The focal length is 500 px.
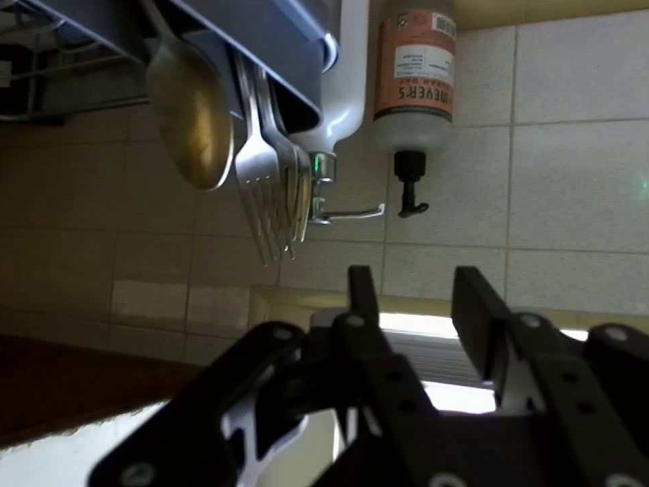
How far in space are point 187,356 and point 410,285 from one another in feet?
0.815

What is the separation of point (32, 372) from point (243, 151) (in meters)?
0.294

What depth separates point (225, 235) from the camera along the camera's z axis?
519 mm

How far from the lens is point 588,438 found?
0.256 feet

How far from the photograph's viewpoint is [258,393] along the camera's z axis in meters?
0.101

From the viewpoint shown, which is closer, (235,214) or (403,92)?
(403,92)

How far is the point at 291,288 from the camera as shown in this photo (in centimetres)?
48.8

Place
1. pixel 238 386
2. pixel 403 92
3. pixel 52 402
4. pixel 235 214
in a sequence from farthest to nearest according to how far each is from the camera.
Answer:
pixel 235 214, pixel 403 92, pixel 52 402, pixel 238 386

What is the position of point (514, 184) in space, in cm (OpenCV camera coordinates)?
(16.2, -5.0, 42.6)

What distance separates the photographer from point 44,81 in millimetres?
415

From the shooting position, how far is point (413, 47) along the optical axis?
39.7 cm

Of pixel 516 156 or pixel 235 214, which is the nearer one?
pixel 516 156

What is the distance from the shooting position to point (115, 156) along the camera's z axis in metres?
0.578

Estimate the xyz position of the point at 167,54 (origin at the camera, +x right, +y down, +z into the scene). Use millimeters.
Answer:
(-63, -77, 201)

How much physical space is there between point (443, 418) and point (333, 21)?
21.7 cm

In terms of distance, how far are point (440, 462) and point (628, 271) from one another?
1.273 ft

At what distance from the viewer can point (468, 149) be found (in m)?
0.441
